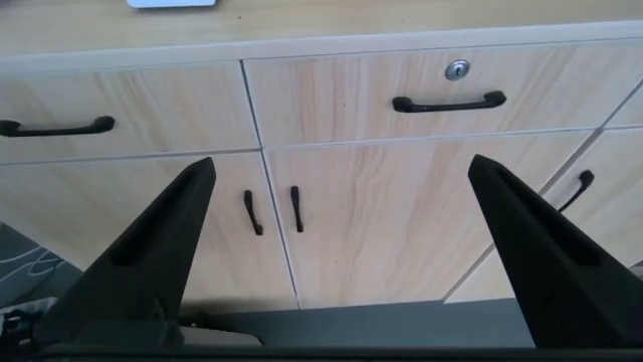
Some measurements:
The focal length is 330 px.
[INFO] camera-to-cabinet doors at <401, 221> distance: 64.7 cm
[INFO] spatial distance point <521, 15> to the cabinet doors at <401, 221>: 40.0 cm
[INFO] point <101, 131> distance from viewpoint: 37.1 cm
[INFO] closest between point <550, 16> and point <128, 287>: point <128, 287>
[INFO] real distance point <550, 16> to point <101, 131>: 50.2 cm
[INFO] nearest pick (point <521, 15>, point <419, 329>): point <521, 15>
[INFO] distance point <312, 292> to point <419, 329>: 38.5 cm
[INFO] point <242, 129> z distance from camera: 40.4 cm
